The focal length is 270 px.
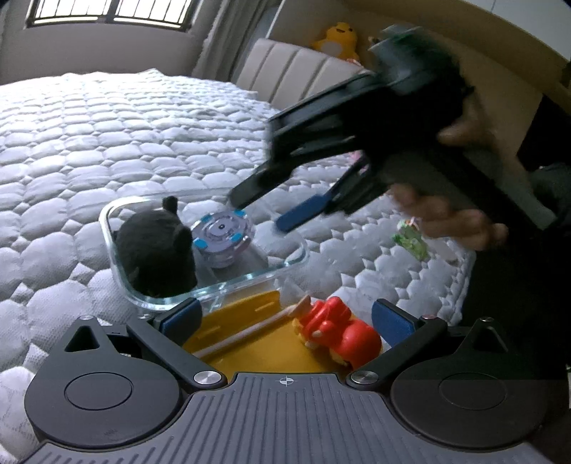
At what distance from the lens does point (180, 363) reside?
2.71 inches

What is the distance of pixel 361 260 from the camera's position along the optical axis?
40.1cm

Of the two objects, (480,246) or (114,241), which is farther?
(114,241)

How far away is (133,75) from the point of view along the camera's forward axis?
2.881 feet

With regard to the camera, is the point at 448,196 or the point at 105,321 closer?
the point at 448,196

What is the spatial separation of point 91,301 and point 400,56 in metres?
0.315

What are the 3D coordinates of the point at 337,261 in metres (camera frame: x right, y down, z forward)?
(0.072, 0.038, 0.372)

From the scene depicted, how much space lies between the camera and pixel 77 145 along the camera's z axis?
0.351m

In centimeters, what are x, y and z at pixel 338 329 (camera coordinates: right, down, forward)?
(4.5, 8.1, 21.6)

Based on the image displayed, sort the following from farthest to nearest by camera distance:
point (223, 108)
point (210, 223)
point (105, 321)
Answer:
point (223, 108) → point (210, 223) → point (105, 321)

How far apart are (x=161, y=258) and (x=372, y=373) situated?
0.566 ft

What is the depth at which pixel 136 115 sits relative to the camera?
1.740 feet

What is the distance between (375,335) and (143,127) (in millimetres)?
576

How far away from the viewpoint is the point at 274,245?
13.92 inches

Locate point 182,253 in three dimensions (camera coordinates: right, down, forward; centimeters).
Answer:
(-8.1, 1.4, 19.9)

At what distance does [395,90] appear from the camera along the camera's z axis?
0.131 m

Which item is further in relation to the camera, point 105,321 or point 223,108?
point 223,108

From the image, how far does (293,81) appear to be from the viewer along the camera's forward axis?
111.2cm

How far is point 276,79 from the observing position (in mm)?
1173

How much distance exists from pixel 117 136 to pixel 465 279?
80.7cm

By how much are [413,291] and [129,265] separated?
389 millimetres

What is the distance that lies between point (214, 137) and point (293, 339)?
0.491 metres

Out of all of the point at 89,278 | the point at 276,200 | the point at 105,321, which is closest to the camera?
the point at 105,321
